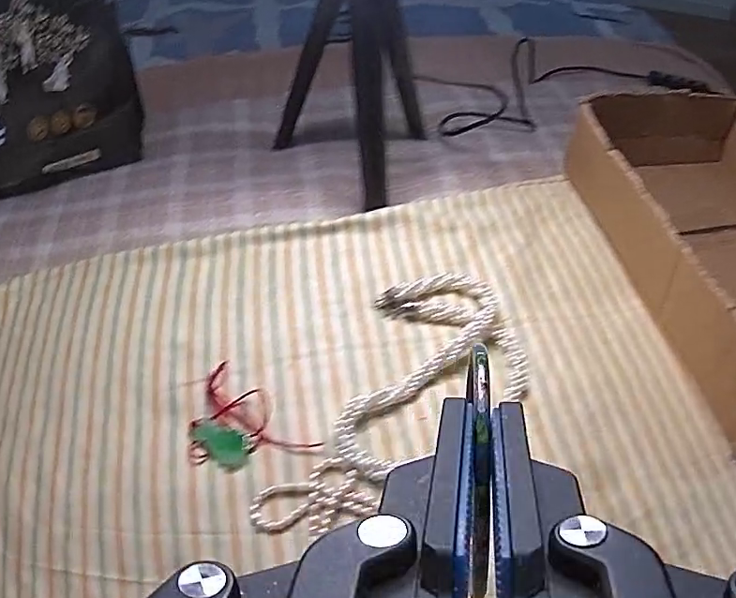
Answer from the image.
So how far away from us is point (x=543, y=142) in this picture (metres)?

Estimated at 0.436m.

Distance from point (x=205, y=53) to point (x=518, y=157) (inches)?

Just about 14.0in.

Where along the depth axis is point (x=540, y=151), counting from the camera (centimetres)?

I'd say 42.8cm.

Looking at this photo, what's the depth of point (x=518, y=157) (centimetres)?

Looks like 42.1cm.

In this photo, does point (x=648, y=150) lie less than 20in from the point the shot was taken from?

Yes

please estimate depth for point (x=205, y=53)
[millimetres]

It's about 558mm away.

